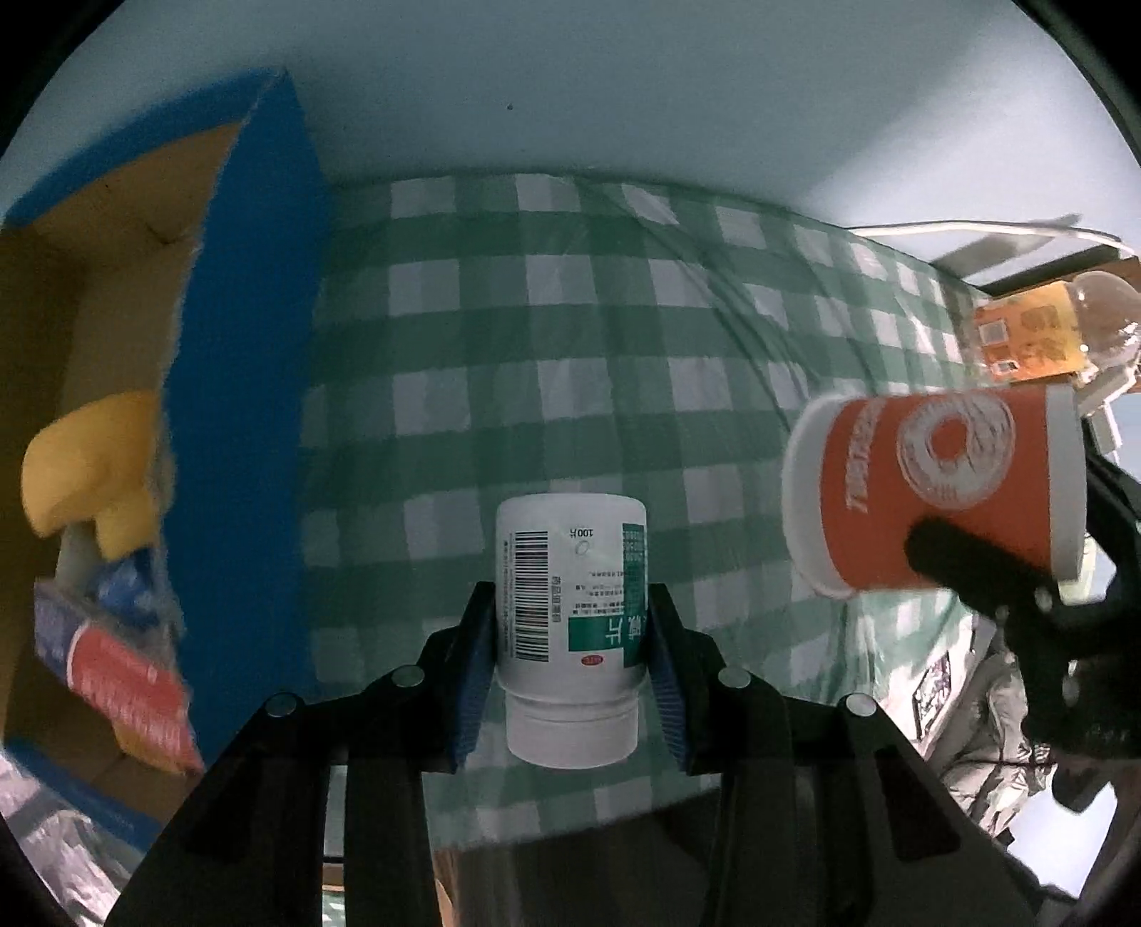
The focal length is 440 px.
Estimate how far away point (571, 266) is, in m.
0.183
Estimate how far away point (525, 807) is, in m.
0.167
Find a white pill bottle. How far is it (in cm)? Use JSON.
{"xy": [568, 552], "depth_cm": 9.5}
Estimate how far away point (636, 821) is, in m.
0.179
